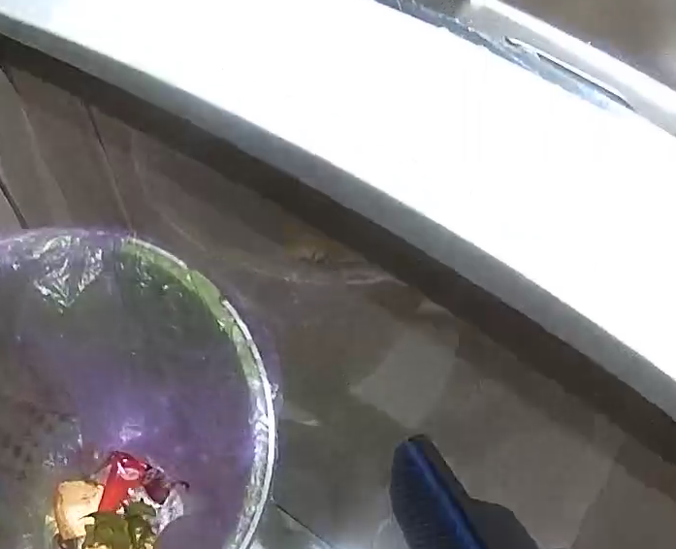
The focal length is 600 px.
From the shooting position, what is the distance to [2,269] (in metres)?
0.33

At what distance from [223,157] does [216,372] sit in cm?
15.1

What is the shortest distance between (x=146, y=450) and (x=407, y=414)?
0.783ft

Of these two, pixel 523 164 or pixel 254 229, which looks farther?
pixel 254 229

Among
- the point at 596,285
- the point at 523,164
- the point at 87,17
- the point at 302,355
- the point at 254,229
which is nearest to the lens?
the point at 596,285

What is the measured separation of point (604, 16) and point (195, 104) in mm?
502

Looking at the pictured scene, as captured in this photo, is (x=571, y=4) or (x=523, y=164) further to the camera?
(x=571, y=4)

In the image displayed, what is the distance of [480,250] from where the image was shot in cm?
18.3

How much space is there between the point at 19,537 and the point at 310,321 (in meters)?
0.32

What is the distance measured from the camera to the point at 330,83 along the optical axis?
0.21 m

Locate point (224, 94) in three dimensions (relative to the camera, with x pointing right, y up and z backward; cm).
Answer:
(-3.9, 6.6, -20.9)

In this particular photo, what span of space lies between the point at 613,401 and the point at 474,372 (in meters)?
0.07

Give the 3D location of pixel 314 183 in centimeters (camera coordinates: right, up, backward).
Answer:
(-0.8, 3.1, -20.7)

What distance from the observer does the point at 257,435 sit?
0.974ft

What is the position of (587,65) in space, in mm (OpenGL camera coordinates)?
(268, 210, -556)

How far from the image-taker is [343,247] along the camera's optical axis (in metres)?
0.24

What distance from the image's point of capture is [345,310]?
286mm

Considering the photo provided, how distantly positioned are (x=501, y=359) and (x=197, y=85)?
0.516 feet

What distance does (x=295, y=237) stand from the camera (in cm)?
26.1

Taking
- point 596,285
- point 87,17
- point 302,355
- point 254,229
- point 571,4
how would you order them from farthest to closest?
point 571,4, point 302,355, point 254,229, point 87,17, point 596,285

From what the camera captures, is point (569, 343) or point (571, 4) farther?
point (571, 4)

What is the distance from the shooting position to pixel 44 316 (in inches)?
13.75

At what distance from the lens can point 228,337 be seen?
0.33 meters
